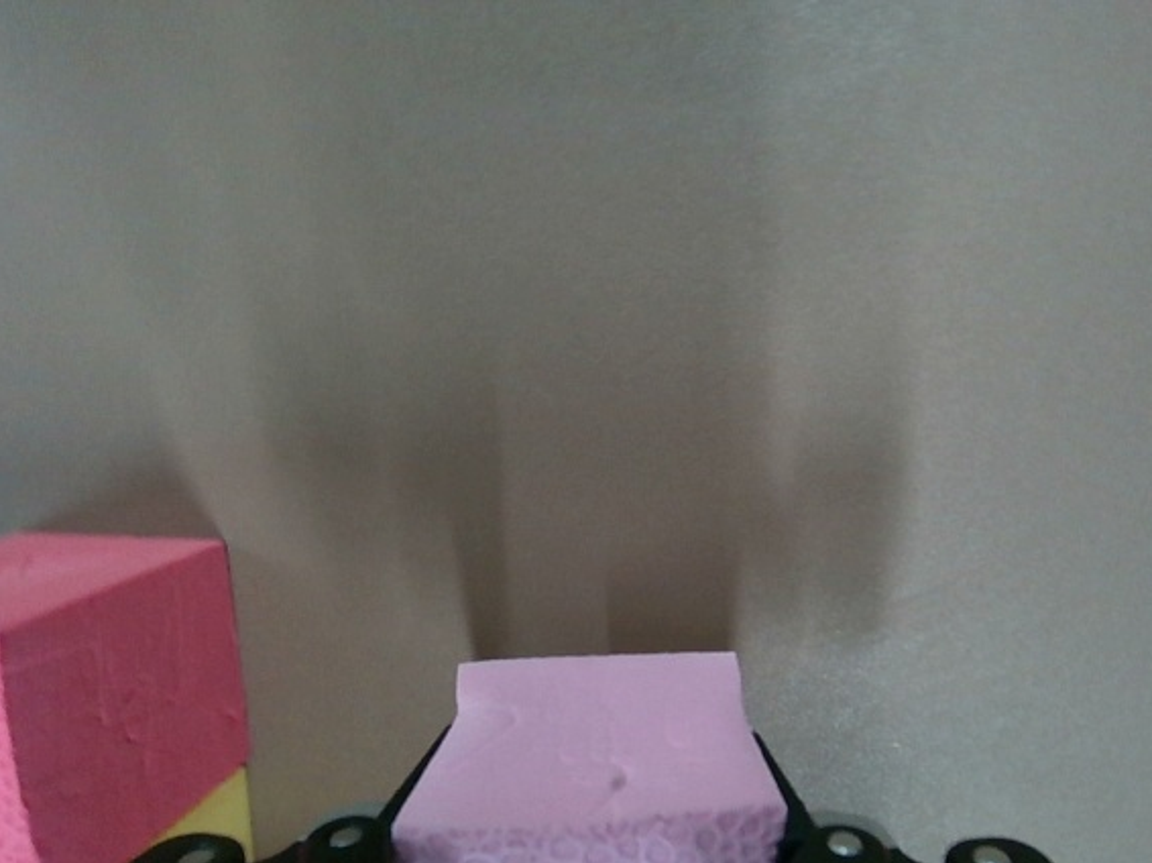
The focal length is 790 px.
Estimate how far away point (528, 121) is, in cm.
16.5
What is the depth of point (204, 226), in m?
0.18
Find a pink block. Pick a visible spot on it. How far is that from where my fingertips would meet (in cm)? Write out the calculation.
Where the fingertips would meet: pixel (604, 795), depth ~ 16.4 cm
Pink block: pixel (591, 823), depth ~ 11.4 cm
Forward = object depth - fingertip depth = 11.4 - 16.4 = -5.0 cm
Right of the fingertips ~ 0.1 cm
Down from the fingertips ~ -1.5 cm
Straight-line distance = sqrt(forward**2 + right**2 + down**2) = sqrt((-5.0)**2 + 0.1**2 + (-1.5)**2) = 5.2 cm
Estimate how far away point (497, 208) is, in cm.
17.0
